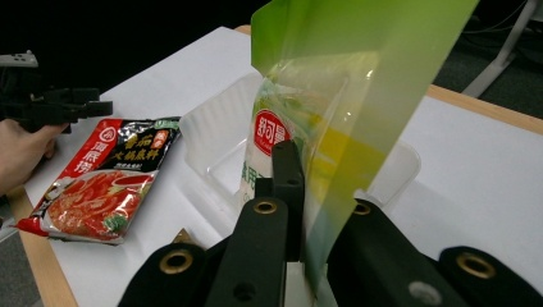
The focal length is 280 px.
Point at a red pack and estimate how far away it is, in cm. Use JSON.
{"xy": [89, 204], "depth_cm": 32.8}
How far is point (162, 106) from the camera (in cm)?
49.9
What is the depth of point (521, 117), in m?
0.386
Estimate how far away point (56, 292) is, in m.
0.314
